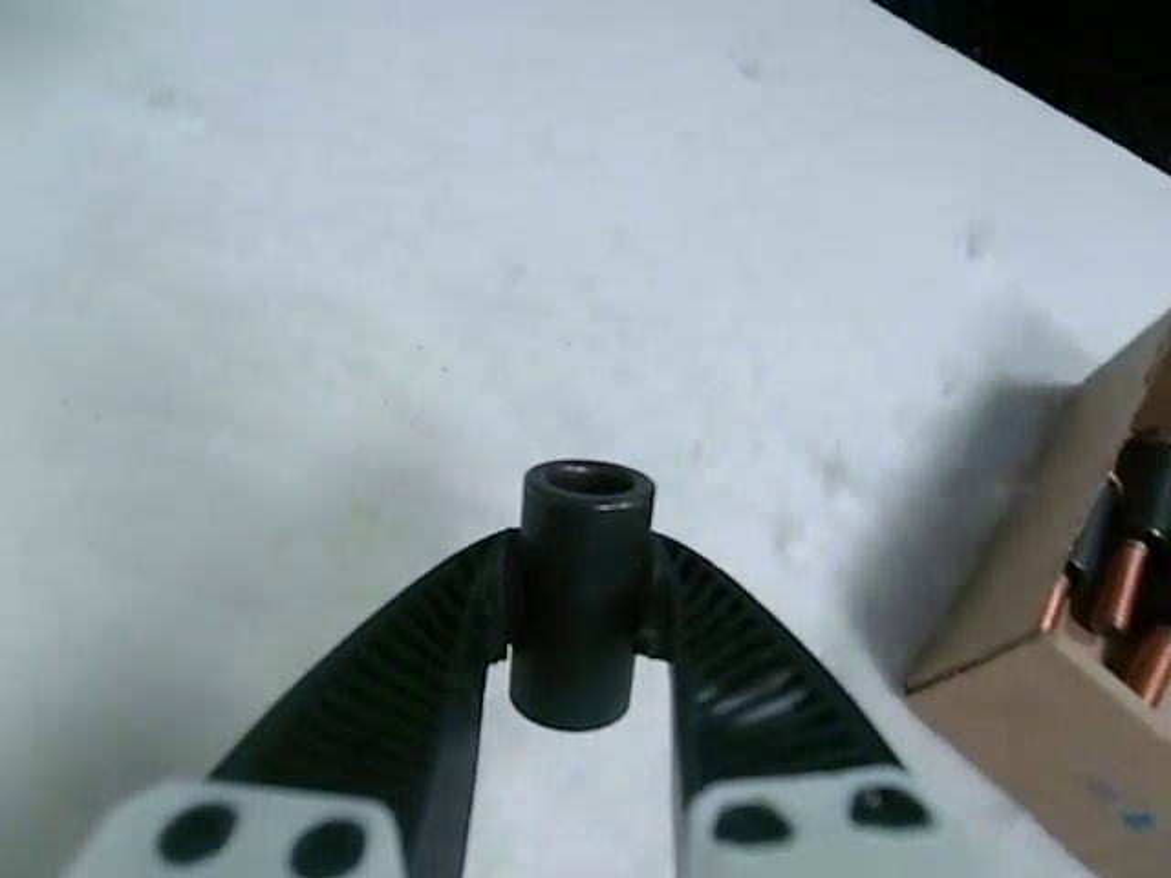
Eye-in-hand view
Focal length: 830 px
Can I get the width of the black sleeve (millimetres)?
20
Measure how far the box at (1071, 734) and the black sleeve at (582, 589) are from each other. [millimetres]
125
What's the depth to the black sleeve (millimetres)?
120
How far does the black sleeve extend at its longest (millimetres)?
41
